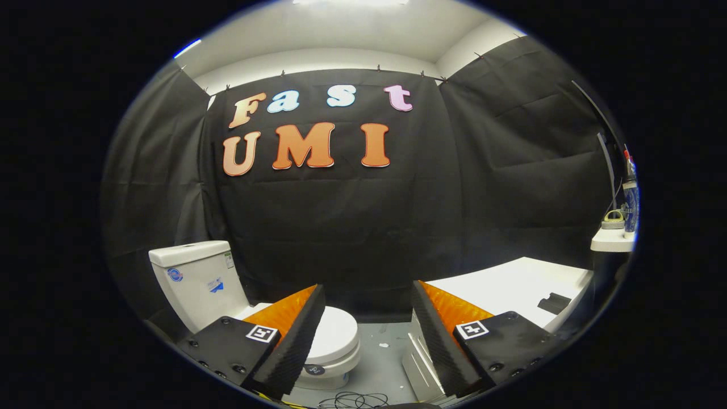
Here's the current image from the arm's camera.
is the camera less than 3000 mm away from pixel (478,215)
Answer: Yes
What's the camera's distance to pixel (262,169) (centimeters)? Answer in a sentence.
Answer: In this image, the depth of pixel (262,169) is roughly 105.5 cm.
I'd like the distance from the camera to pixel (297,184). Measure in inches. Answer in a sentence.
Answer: Pixel (297,184) has a depth from the camera of 42.6 in.
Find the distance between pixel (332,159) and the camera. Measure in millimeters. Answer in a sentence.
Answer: From the viewpoint of this photo, pixel (332,159) is 1095 mm away.
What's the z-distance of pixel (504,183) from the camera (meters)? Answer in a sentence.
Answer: In this image, the depth of pixel (504,183) is roughly 0.885 m.
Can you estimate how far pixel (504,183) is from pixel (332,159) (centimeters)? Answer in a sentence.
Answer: Measured point to point, pixel (332,159) and pixel (504,183) are 106.8 cm apart.
